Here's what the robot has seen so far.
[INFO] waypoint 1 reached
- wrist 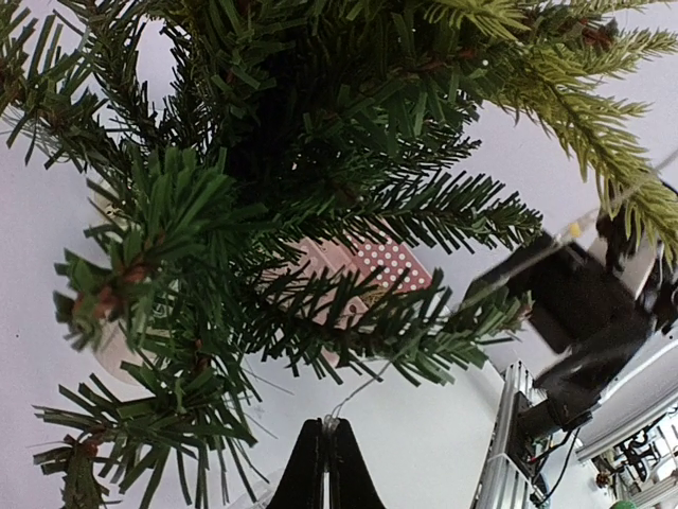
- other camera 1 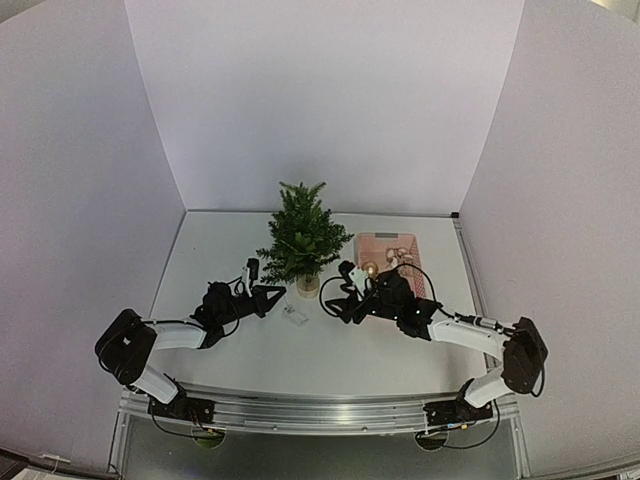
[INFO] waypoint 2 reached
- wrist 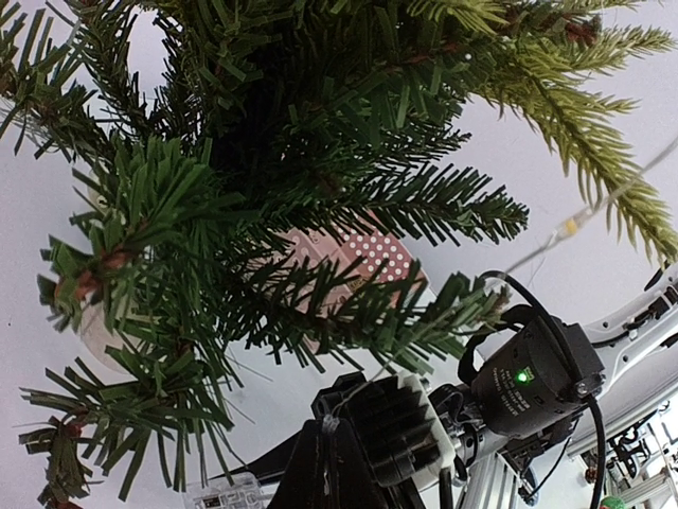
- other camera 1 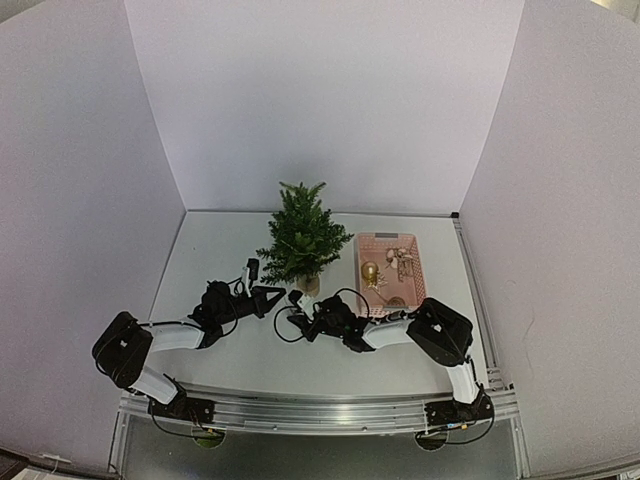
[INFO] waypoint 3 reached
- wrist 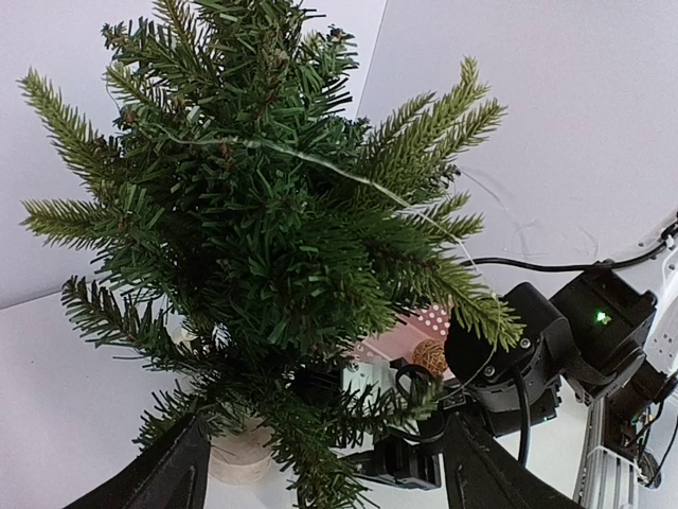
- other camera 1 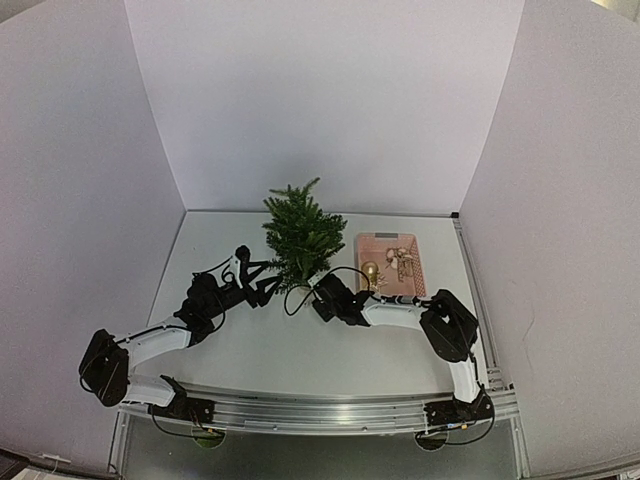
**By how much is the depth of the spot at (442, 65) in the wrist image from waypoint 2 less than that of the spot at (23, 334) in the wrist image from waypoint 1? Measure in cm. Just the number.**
10.7

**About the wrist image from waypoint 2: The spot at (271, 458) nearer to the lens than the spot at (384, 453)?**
no

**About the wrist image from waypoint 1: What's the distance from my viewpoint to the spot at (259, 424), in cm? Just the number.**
26.8

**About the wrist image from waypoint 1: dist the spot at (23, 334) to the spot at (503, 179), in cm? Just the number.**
75.4

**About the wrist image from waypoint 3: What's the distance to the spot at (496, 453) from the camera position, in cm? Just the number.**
6.8

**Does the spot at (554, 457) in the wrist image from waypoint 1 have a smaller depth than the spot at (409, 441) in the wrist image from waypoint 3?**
no

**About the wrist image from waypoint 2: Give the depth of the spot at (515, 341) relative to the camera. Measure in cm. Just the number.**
16.9

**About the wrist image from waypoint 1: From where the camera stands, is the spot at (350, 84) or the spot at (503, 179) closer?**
spot at (350, 84)

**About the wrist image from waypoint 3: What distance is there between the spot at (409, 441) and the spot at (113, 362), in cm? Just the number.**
34.4

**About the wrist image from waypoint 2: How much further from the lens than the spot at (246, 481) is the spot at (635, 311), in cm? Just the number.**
9.2

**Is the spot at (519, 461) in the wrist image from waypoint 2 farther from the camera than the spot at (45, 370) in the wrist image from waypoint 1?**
yes

